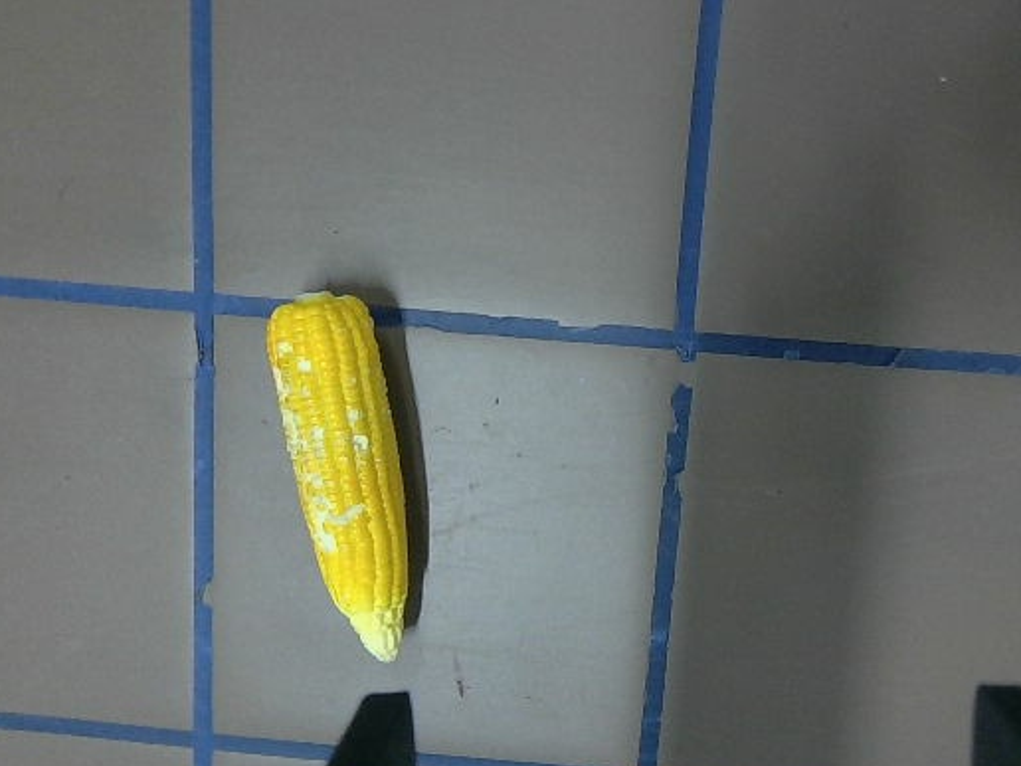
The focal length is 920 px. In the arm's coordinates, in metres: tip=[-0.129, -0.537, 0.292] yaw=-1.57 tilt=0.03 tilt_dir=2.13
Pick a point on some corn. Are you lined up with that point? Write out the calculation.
Corn: pixel (321, 339)
Where the gripper would land: (658, 422)
Offset right in the image ≈ -0.148 m
Offset up in the image ≈ 0.047 m
Image right, in the arm's axes = (cos(yaw), sin(yaw)) = (cos(-1.57), sin(-1.57)) = (0.001, -1.000)
Image up, in the arm's axes = (-sin(yaw), cos(yaw)) = (1.000, 0.001)
Move = offset right × image right + offset up × image up = -0.148 × (0.001, -1.000) + 0.047 × (1.000, 0.001) = (0.047, 0.148) m
Target = tip + move = (-0.129, -0.537) + (0.047, 0.148) = (-0.082, -0.389) m
Distance to move = √(0.047² + 0.148²) = 0.155 m
Lined up (within 0.02 m)? 0.155 ≥ 0.02, so no
